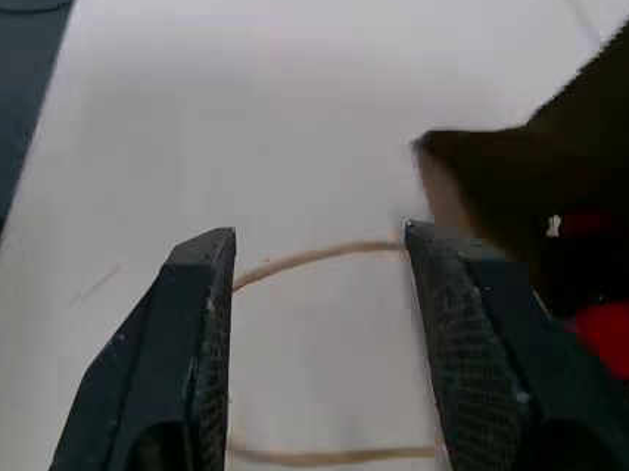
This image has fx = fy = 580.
### For this image, is the camera closer to point <5, 402> or not, when compared with point <25, 259>? Answer yes or no.
Yes

### farther from camera: point <450, 367> or point <46, 180>? Use a full sentence.
Of point <450, 367> and point <46, 180>, the one with the larger depth is point <46, 180>.

### Assess if point <422, 259> is at a larger distance from the camera than point <93, 367>. Answer yes or no.
Yes

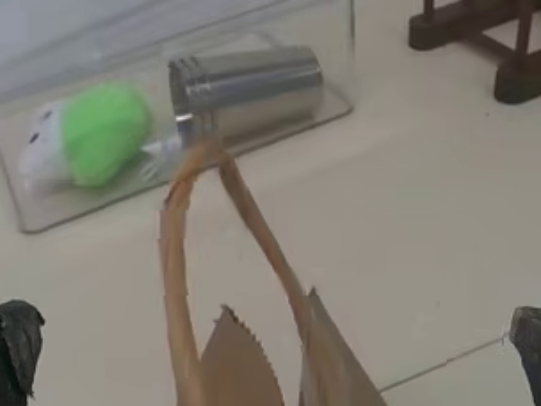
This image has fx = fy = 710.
### For this image, is the camera closer to point <363, 109> or not, when compared with point <490, 234>? Answer yes or no.
No

### Assess if point <61, 107> is at a larger distance from the camera than point <497, 91>. Answer yes or no.
No

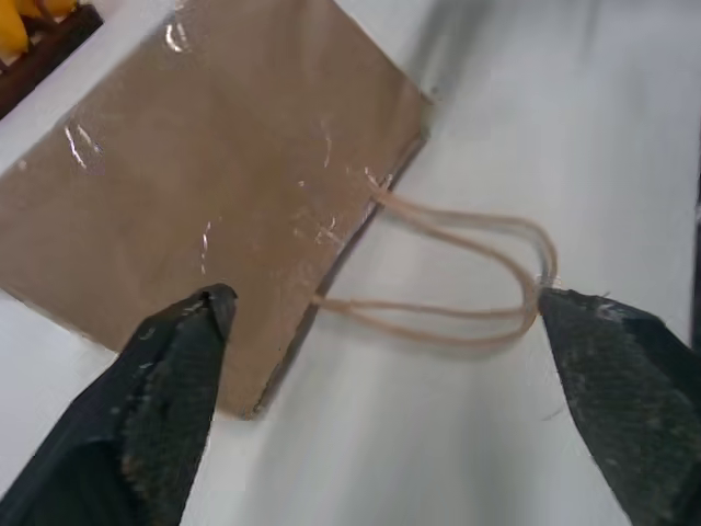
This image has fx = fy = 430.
### For this image, is the camera closer to point <79, 322> or not, when compared with point <44, 50>? Answer yes or no.
Yes

### Assess if point <449, 391> is at a larger distance from the camera than point <204, 426>. Answer yes or no.
Yes

